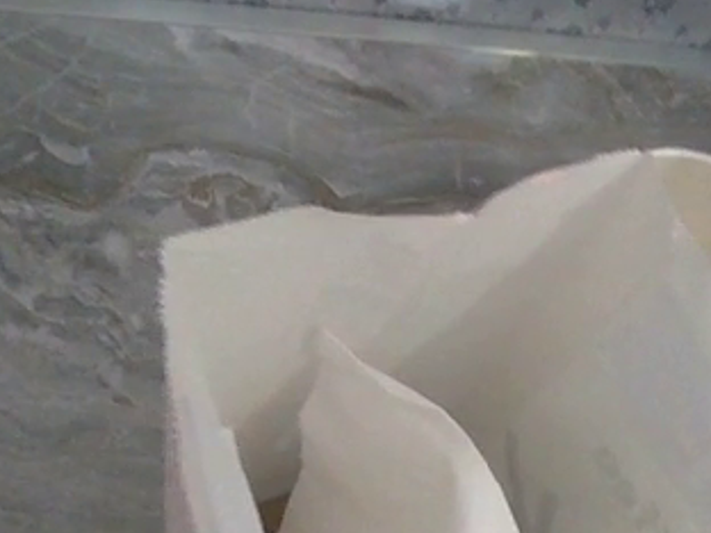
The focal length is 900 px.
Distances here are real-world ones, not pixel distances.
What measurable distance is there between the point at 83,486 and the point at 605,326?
30.3 cm

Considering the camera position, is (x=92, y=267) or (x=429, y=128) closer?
(x=92, y=267)

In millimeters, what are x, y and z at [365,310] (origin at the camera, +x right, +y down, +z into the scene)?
(3, 11, 222)

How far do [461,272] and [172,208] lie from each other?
338mm

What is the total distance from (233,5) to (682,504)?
495 mm

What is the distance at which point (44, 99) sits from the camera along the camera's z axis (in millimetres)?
549

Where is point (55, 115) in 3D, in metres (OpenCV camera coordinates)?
(-0.175, -0.087, 0.544)

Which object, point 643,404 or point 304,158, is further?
point 304,158

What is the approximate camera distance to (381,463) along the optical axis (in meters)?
0.241

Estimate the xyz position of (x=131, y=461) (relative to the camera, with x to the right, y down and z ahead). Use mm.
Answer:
(-113, 98, 447)

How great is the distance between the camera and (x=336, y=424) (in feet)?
0.842

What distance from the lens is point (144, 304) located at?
49.2 centimetres

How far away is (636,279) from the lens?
211mm

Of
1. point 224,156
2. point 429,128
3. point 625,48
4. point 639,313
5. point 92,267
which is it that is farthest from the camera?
point 625,48

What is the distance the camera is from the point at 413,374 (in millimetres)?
283

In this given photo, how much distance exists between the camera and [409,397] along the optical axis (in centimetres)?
22.9

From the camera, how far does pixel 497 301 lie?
24.4 centimetres

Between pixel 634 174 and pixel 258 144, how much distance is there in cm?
38.0

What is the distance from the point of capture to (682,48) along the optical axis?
0.687m

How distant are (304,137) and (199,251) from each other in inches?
16.00

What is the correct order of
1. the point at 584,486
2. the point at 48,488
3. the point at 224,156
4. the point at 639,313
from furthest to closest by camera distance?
1. the point at 224,156
2. the point at 48,488
3. the point at 584,486
4. the point at 639,313

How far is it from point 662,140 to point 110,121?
1.196ft

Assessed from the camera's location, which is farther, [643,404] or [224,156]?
[224,156]
